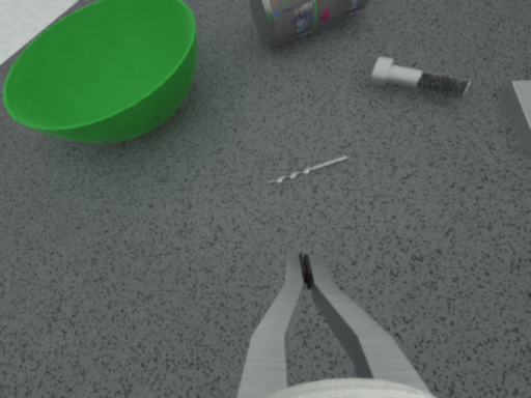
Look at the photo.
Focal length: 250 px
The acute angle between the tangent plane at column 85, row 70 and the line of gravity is 39°.
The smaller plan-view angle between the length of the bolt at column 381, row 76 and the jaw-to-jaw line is 29°.
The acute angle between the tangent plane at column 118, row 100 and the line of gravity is 89°.
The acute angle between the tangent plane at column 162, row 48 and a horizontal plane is 47°.
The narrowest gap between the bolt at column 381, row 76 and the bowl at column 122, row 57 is 16.4 cm.
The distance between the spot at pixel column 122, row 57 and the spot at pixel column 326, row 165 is 28.1 cm.
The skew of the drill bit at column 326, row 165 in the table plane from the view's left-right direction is 16°.
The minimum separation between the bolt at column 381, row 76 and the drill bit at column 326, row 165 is 8.4 cm.
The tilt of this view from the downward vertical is 27°.
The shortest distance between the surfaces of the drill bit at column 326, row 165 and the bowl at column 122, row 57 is 11.1 cm.
